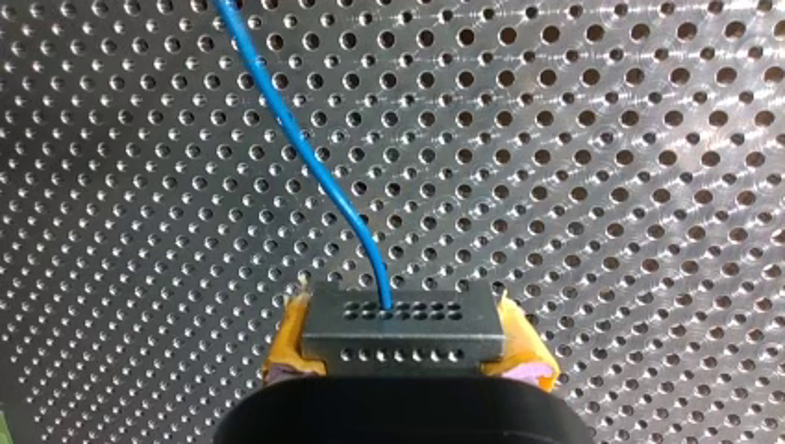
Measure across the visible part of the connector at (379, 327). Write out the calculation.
Physical span: about 4.0 cm
Opposite edges: (302, 327), (500, 327)
Span in pixels = 500 - 302 = 198 px
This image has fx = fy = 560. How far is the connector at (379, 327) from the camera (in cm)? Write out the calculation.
Depth = focal length * physical span / span in pixels = 560 * 4.0 / 198 = 11.3 cm
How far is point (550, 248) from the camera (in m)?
0.312
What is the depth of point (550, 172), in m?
0.294
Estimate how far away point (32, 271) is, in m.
0.396
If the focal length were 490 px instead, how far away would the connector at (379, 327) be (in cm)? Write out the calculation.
Depth = focal length * physical span / span in pixels = 490 * 4.0 / 198 = 9.9 cm
